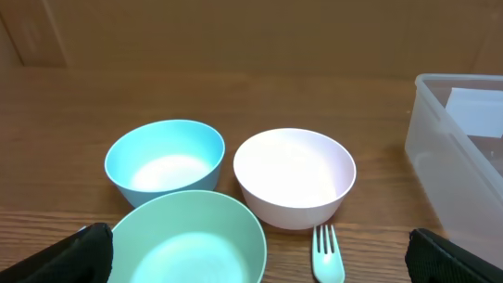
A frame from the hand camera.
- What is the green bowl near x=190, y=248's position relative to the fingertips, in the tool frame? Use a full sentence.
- The arm brings its fingertips to the green bowl near x=190, y=248 by translating the gripper 6.2 centimetres to the left, 13.4 centimetres down and 12.0 centimetres forward.
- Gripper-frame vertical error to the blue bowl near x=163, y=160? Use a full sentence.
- In the tool frame, the vertical correction needed to align with the blue bowl near x=163, y=160 is 11.6 centimetres down.
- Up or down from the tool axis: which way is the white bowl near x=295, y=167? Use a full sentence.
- To aim directly at the white bowl near x=295, y=167, the end effector must shift, in its own frame, down.
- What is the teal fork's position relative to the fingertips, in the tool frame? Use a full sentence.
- The arm brings its fingertips to the teal fork by translating the gripper 5.5 centimetres to the right, 13.4 centimetres down and 10.3 centimetres forward.
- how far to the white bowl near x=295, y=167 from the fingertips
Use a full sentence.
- The gap from the gripper tips to the white bowl near x=295, y=167 is around 25.2 centimetres.
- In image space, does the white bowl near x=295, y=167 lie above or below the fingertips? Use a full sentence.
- The white bowl near x=295, y=167 appears above the fingertips in the image.
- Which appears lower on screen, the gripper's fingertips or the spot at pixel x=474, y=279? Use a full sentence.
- The spot at pixel x=474, y=279 is lower in the image.
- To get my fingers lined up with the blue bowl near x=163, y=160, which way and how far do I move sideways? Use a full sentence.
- The side-to-side move that centers the gripper on the blue bowl near x=163, y=160 is 11.8 centimetres to the left.
